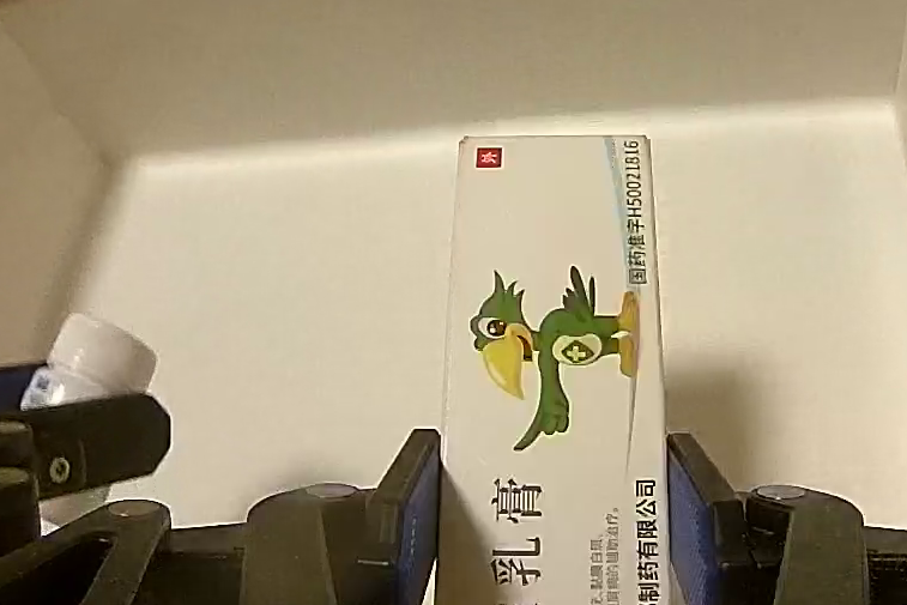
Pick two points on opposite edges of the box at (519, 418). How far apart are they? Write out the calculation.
Real size ≈ 3.4 cm
Edge pixels: (441, 418), (664, 418)
Size in the image = 664 − 441 = 223 px
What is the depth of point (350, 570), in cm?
9.3
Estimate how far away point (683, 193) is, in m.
0.312
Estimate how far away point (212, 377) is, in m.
0.302
